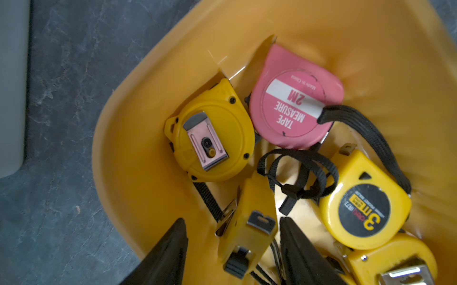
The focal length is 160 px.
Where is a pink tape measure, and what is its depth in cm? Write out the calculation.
Location: (295, 87)
Edge pixels: (255, 85), (320, 114)
Apparent size = sqrt((320 - 255)^2 + (114 - 85)^2) = 71 px
Real size: about 4.7 cm
Depth = focal length * real size / apparent size = 160 * 4.7 / 71 = 10.6 cm
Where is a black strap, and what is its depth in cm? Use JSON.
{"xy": [338, 113], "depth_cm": 10.5}
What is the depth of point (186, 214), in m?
0.12
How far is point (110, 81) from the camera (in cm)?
14.0
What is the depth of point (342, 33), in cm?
9.1
